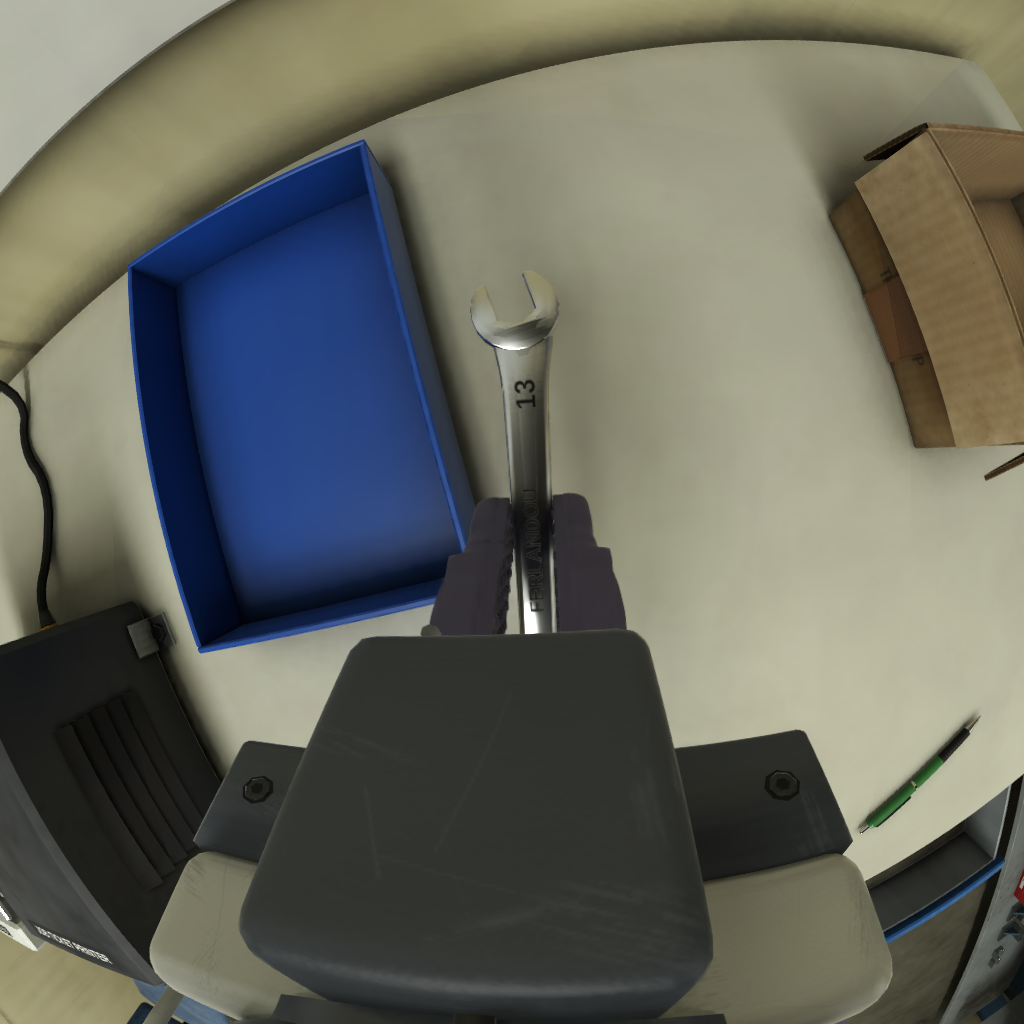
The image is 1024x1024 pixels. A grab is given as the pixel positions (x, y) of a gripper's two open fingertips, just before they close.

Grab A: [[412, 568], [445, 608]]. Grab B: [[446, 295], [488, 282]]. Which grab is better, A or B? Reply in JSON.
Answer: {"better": "A", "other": "misses"}

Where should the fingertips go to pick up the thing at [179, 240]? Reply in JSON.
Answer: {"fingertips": [[398, 356], [446, 341]]}

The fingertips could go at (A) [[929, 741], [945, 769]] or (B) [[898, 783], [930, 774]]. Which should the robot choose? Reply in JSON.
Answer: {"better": "A", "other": "slips"}

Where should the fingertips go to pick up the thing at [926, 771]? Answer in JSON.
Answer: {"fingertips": [[916, 755], [924, 789]]}

